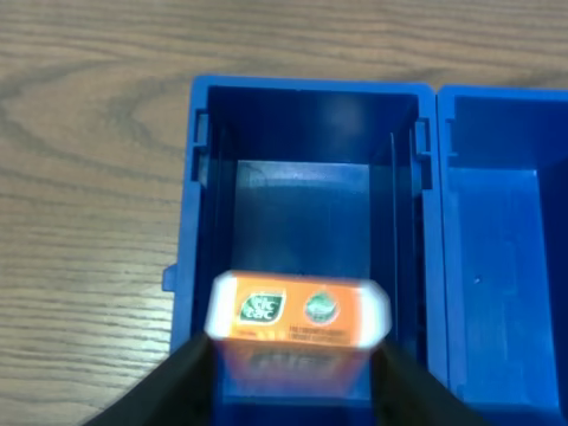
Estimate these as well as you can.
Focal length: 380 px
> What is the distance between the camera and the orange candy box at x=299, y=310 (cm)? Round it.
9 centimeters
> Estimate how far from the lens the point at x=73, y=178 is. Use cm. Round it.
23 centimeters
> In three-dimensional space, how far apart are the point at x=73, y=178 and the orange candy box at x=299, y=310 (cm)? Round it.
20 centimeters
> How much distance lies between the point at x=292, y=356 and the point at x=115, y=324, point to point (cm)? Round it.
16 centimeters
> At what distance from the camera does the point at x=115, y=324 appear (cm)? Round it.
21 centimeters
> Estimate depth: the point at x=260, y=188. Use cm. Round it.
22 centimeters
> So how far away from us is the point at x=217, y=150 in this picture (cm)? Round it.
17 centimeters
